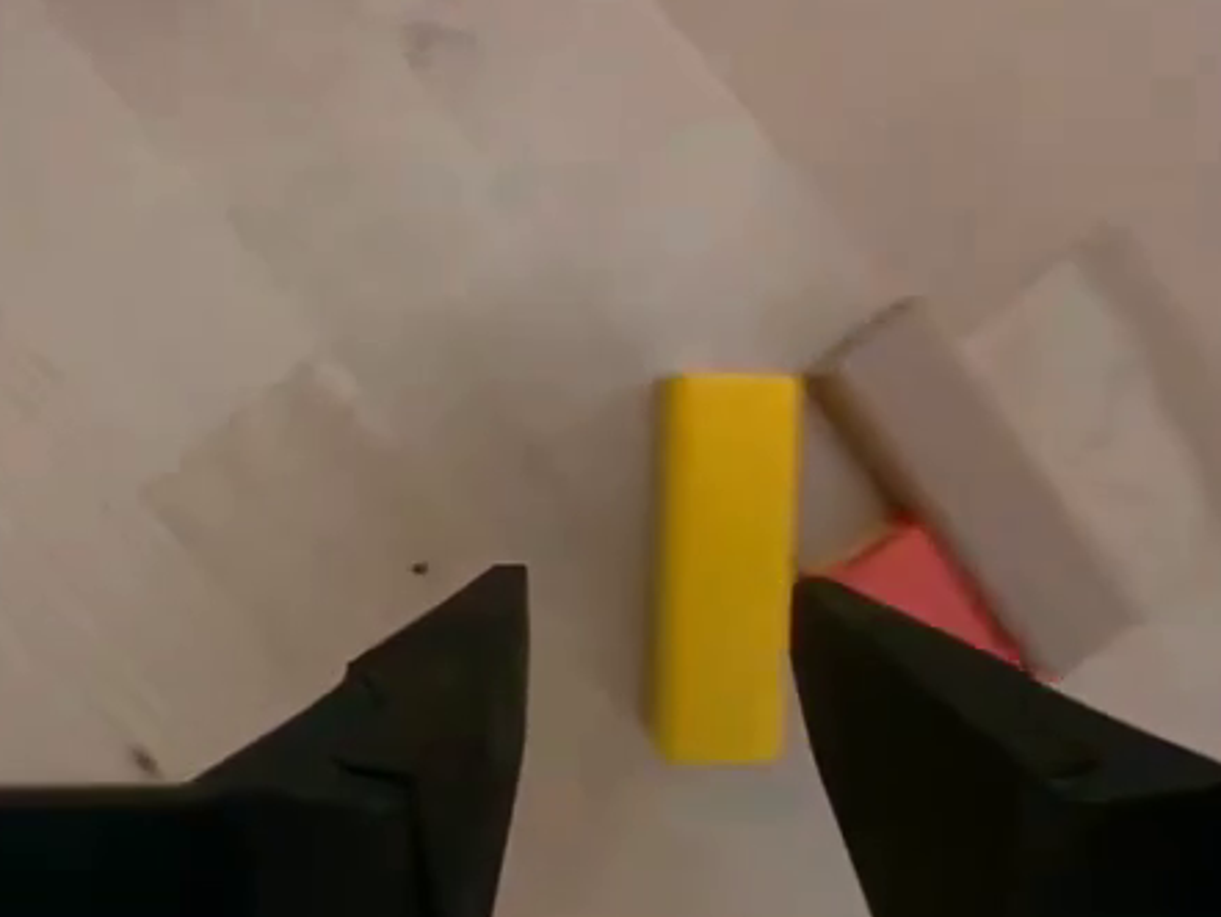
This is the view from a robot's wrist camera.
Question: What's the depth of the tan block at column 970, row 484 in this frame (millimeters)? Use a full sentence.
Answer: The distance from the camera to the tan block at column 970, row 484 is 164 millimeters.

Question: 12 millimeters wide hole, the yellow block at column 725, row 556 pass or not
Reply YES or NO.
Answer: NO.

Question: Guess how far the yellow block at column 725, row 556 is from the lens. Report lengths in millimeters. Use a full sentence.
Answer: Seen from the camera, the yellow block at column 725, row 556 lies at a depth of 164 millimeters.

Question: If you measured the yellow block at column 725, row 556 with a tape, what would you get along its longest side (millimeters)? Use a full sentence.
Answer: The overall length of the yellow block at column 725, row 556 works out to 72 millimeters.

